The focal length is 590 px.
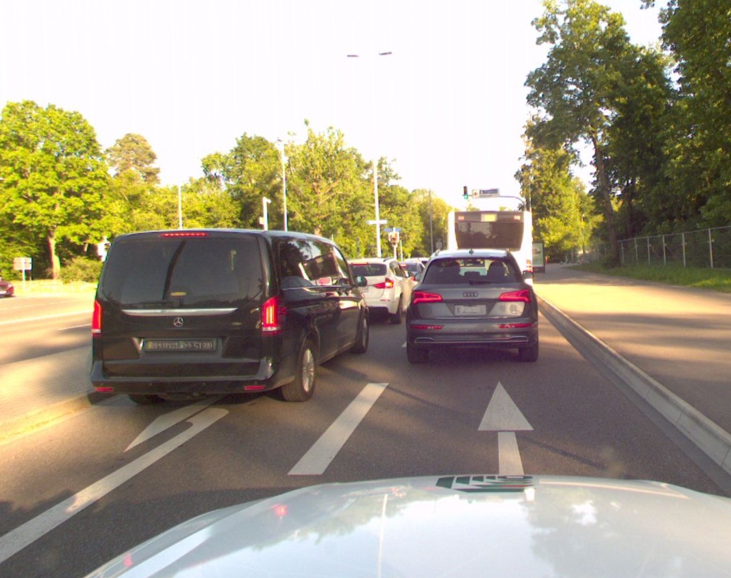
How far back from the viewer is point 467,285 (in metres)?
7.85

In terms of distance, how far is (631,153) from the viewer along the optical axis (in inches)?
1439

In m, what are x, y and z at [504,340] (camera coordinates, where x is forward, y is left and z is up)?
(7.59, -1.86, -0.67)

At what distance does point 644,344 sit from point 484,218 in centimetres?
944

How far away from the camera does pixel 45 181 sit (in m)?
72.2

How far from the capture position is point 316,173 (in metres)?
70.2

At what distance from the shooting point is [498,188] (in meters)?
35.7

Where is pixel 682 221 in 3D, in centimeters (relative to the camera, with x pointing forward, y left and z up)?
(3385, -1986, 413)

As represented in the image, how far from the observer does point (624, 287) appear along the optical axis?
19.9m

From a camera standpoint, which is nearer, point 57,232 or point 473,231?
point 473,231

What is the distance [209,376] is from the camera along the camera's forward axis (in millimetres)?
5944

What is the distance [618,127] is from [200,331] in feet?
126

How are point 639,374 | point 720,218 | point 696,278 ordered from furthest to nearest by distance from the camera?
point 720,218
point 696,278
point 639,374

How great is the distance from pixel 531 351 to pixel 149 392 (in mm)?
4689

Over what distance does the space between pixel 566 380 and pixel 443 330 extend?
170 centimetres

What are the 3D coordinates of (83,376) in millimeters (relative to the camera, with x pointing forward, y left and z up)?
(8238, 3379, -1045)

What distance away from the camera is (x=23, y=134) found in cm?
7317

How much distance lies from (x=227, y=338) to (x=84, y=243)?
86.0 m

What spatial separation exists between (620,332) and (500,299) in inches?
117

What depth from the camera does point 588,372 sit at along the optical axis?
7236 mm

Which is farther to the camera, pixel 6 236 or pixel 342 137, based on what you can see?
pixel 6 236

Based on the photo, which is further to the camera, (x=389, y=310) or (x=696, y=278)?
(x=696, y=278)

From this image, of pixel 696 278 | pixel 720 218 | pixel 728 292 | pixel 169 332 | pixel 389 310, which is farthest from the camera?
pixel 720 218
